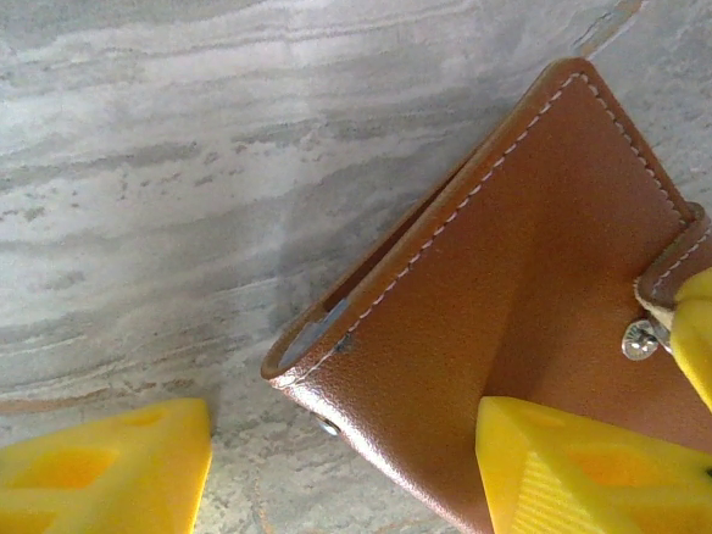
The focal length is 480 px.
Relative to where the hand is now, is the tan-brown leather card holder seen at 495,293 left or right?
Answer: My answer: right.
